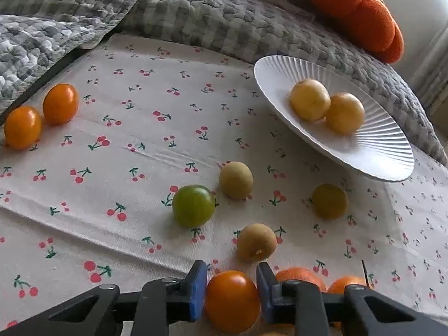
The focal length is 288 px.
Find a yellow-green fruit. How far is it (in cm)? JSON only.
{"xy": [330, 201], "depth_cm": 22.9}
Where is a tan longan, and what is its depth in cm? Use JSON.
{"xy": [236, 180], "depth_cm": 20.8}
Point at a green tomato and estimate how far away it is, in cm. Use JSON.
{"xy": [192, 206], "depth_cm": 18.0}
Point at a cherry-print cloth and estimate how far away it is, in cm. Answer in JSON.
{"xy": [93, 186], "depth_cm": 18.4}
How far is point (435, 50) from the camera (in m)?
1.57
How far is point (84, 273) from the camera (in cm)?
14.9
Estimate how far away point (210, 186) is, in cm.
21.9
